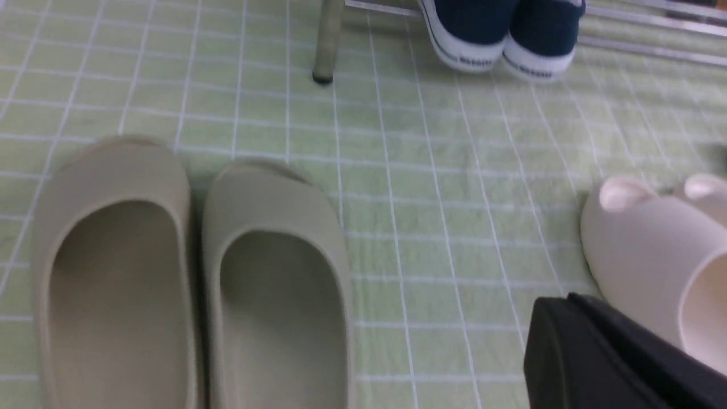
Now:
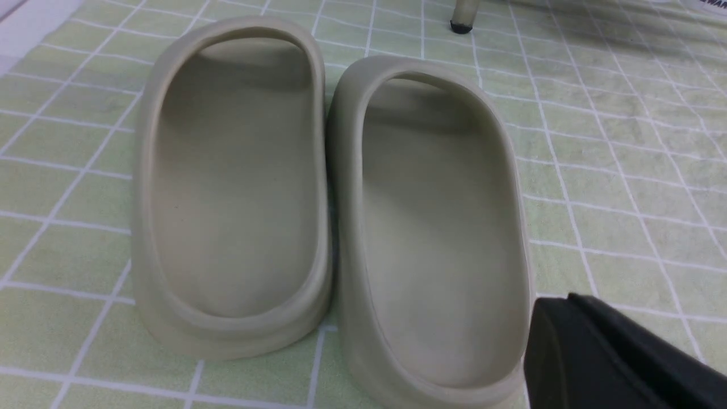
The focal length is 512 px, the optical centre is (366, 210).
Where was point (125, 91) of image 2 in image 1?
[14, 217]
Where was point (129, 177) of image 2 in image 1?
[30, 319]
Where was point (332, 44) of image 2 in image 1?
[202, 121]
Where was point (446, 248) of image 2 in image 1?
[295, 358]
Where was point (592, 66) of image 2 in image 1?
[439, 111]
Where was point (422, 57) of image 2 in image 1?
[287, 124]
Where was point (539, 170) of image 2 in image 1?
[381, 246]
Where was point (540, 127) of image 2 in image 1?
[386, 195]
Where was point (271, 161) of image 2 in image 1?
[150, 295]
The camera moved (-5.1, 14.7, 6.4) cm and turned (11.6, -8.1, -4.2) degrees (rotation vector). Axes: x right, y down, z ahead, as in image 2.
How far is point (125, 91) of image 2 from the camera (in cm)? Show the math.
Same point in image 1: (14, 217)
Lens distortion: small
With the camera's turn undone = (14, 217) rotated by (-11.6, 8.1, 4.2) degrees = (104, 296)
Shift in y = 296 - 91 = 205 px
Pixels from centre = 296 - 210 = 86 px
Depth = (focal length × move down - pixels from centre × move ahead) / shift = (512 × 14.7 - 86 × 6.4) / 205 = (7526.4 - 550.4) / 205 = 6976 / 205 = 34.0 cm
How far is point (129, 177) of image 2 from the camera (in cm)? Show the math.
Same point in image 1: (30, 319)
Lens distortion: small
With the camera's turn undone = (30, 319) rotated by (-11.6, 8.1, 4.2) degrees = (99, 397)
Shift in y = 397 - 177 = 220 px
Pixels from centre = 397 - 210 = 187 px
Depth = (focal length × move down - pixels from centre × move ahead) / shift = (512 × 14.7 - 187 × 6.4) / 220 = (7526.4 - 1196.8) / 220 = 6329.6 / 220 = 28.8 cm
